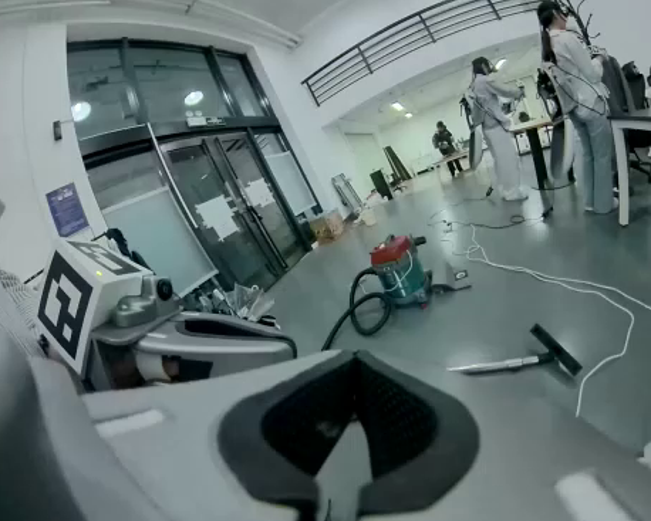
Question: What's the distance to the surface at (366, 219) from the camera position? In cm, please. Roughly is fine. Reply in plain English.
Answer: The estimated depth of the surface at (366, 219) from the camera is 382 cm.

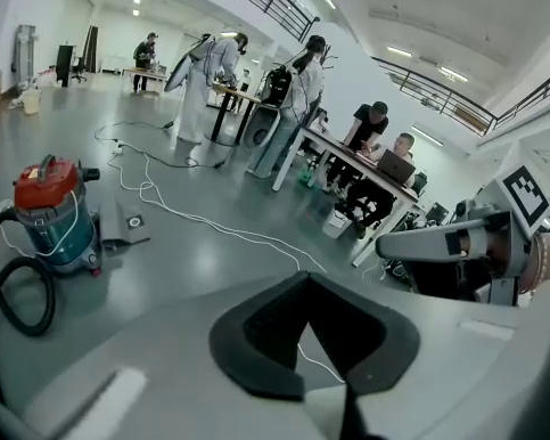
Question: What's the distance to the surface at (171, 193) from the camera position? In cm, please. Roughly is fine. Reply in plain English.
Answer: The estimated depth of the surface at (171, 193) from the camera is 122 cm.

